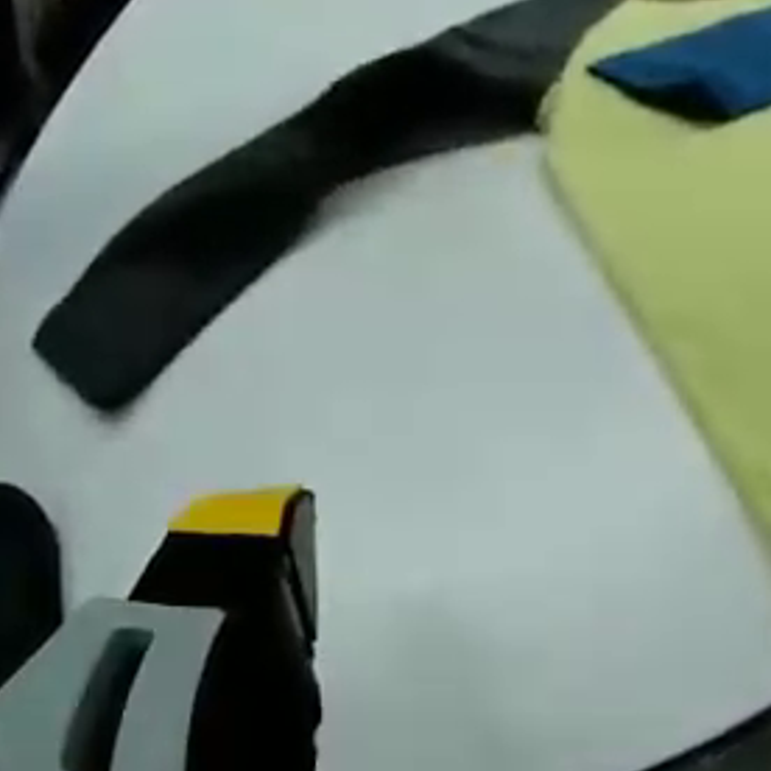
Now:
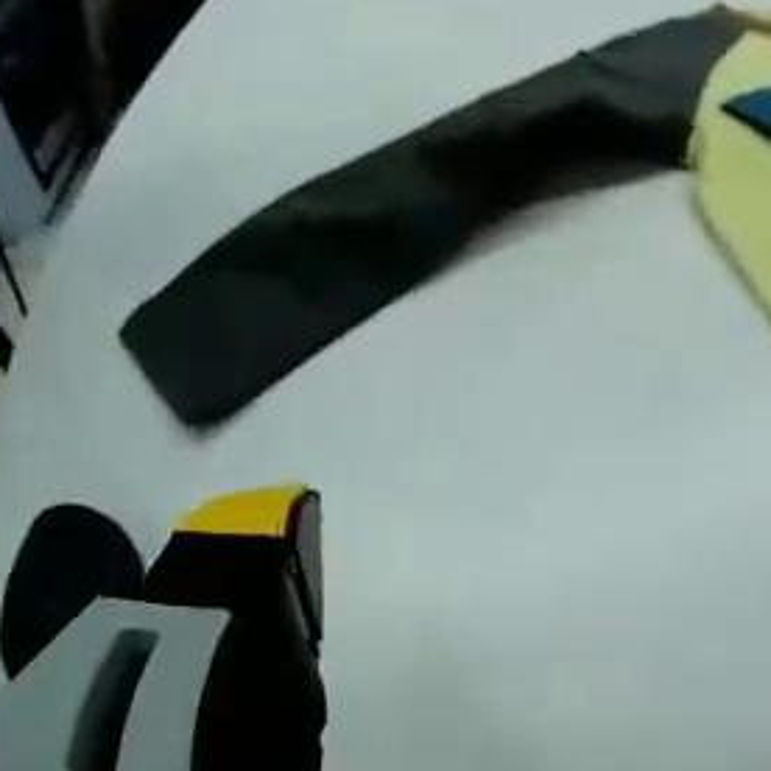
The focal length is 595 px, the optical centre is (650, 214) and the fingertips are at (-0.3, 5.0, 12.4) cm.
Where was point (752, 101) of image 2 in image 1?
[619, 62]
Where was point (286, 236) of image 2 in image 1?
[181, 216]
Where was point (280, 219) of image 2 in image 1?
[176, 201]
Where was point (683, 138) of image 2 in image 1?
[534, 99]
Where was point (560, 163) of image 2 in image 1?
[419, 129]
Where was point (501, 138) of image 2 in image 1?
[364, 106]
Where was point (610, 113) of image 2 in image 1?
[465, 77]
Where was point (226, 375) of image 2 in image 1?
[132, 357]
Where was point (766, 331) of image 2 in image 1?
[605, 291]
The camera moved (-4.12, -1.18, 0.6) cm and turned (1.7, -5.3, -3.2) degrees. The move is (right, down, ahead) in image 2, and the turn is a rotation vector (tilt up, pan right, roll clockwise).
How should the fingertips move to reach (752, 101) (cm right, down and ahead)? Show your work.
Same point in image 1: (619, 62)
Lens distortion: small
With the camera's turn undone = (619, 62) rotated by (-1.7, 5.3, 3.2) degrees = (682, 81)
Parallax in x = 682 − 752 = -70 px
Pixels from centre = 682 − 650 = 32 px
Depth = (focal length × move right − pixels from centre × move ahead) / parallax = (595 × (-4.12) − 32 × 0.6) / (-70) = (-2451.4 − 19.2) / (-70) = -2470.6 / (-70) = 35.3 cm
Right of the camera ≈ 6.2 cm
Down from the camera ≈ -6.8 cm
From the fingertips = (right, down, depth) − fingertips = (6.2, -6.8, 35.3) − (-0.3, 5.0, 12.4) = (6.5, -11.8, 22.9) cm
Between the fingers? no
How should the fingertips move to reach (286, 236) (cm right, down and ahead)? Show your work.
Same point in image 1: (181, 216)
Lens distortion: too large to triangulate
Depth ≈ 23.0 cm
Right of the camera ≈ -16.3 cm
Down from the camera ≈ 1.0 cm
From the fingertips = (right, down, depth) − fingertips = (-16.3, 1.0, 23.0) − (-0.3, 5.0, 12.4) = (-16.0, -4.0, 10.6) cm
Between the fingers? no
